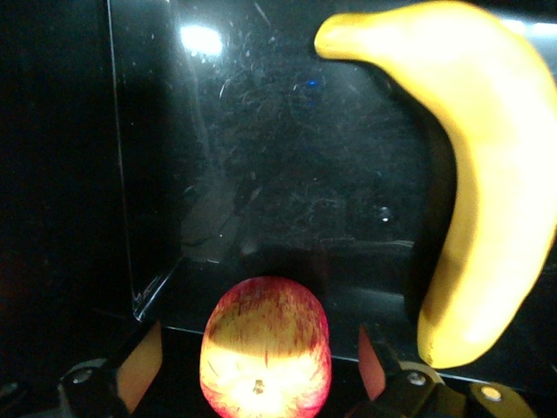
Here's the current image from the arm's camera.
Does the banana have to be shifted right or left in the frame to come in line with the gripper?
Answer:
Left.
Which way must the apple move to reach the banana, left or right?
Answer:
Right.
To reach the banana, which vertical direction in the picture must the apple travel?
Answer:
Up.
